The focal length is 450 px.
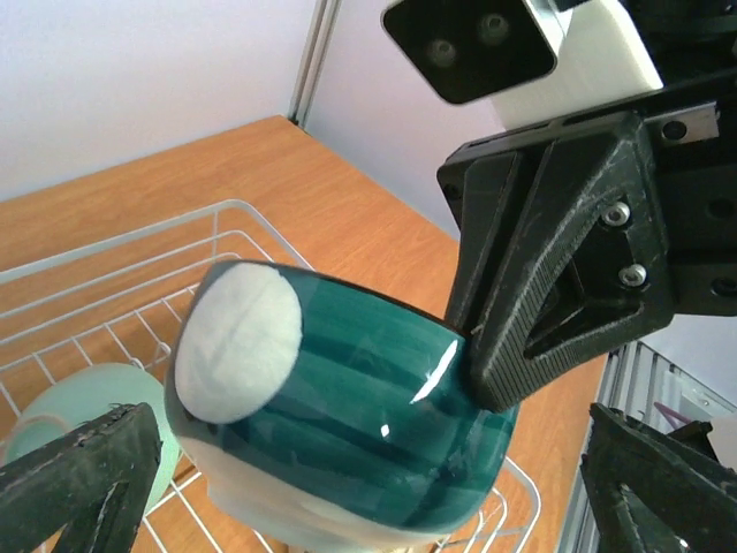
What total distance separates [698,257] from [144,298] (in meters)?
0.490

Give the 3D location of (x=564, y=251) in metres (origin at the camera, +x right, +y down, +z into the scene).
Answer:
(0.052, -0.006, 0.117)

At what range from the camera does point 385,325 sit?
10.4cm

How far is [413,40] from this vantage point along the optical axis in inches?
5.36

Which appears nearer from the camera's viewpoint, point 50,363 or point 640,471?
point 640,471

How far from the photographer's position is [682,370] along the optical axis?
73.3cm

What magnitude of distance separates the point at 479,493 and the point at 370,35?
2.534 ft

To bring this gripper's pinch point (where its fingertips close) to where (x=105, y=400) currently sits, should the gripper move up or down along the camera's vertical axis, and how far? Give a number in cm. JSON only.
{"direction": "down", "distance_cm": 5.4}

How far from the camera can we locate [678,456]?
6.9 cm

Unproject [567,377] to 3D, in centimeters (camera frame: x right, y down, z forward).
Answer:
(28.6, 14.7, 63.5)

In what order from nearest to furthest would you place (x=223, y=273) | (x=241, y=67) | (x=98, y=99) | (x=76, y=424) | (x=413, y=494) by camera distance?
(x=413, y=494)
(x=223, y=273)
(x=76, y=424)
(x=98, y=99)
(x=241, y=67)

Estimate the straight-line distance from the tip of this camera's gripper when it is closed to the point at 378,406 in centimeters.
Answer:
0.7

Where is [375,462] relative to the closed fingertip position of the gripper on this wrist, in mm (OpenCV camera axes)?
(2, 8, 4)

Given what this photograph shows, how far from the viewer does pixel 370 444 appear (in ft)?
0.326

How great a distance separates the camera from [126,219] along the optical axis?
0.554 metres

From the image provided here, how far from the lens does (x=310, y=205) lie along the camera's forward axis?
0.697 m

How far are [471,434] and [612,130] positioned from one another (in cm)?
8.9

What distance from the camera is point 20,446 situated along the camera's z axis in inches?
11.02

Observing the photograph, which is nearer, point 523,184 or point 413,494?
point 413,494

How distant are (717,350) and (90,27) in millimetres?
942

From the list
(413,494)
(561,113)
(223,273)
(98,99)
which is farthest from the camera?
(98,99)

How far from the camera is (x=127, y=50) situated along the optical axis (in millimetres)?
518

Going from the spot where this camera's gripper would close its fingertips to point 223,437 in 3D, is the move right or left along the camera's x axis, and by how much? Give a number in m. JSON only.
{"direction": "left", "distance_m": 0.033}

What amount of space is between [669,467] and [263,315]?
84 mm

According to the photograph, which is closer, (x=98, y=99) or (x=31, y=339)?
(x=31, y=339)

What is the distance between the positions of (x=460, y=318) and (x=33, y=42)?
0.527 meters

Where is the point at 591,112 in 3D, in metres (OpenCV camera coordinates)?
(0.072, -0.051, 0.143)
